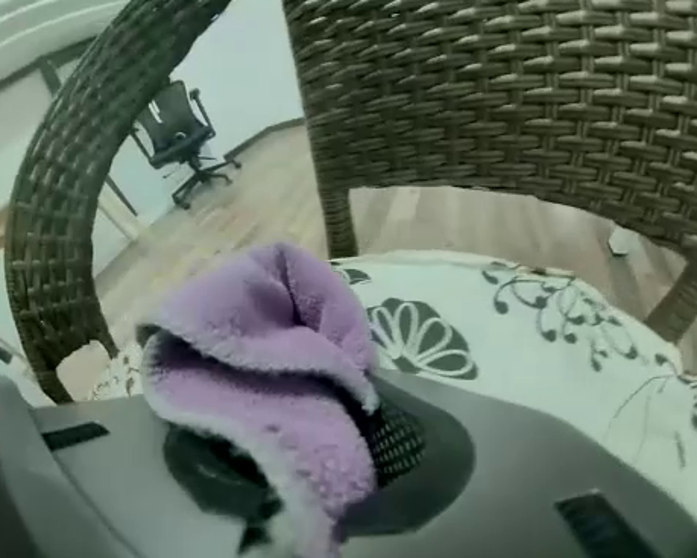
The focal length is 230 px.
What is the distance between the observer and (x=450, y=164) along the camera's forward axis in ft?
0.345

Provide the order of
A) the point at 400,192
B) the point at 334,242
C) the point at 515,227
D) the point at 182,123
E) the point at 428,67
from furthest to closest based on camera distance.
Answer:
1. the point at 182,123
2. the point at 400,192
3. the point at 515,227
4. the point at 334,242
5. the point at 428,67

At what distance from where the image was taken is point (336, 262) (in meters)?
0.150

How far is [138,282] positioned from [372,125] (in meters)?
1.516

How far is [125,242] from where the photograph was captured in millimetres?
1335

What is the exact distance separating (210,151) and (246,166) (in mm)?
544

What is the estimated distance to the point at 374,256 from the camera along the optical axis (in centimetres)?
14.5

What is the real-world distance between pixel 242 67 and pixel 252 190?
1660 mm

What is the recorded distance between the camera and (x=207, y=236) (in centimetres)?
106.4

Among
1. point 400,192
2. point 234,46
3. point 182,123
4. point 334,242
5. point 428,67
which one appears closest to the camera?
point 428,67

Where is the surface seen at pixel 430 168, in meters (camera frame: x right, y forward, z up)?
(0.045, 0.111, 0.058)

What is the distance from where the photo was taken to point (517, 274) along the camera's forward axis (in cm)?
10.9

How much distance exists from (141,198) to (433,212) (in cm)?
207.4

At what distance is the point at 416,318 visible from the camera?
0.373ft

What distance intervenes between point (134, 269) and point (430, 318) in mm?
1728

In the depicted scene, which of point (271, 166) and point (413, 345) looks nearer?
point (413, 345)

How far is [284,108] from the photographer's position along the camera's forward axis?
188.6cm

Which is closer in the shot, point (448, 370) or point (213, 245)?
point (448, 370)

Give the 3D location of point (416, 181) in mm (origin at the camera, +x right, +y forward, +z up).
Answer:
(39, 120, 54)

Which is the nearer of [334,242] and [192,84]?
[334,242]

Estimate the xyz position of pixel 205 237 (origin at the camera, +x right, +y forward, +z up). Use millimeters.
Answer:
(-751, 1057, 204)

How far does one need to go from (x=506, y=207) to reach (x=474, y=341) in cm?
75.1

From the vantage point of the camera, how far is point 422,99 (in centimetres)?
9.0
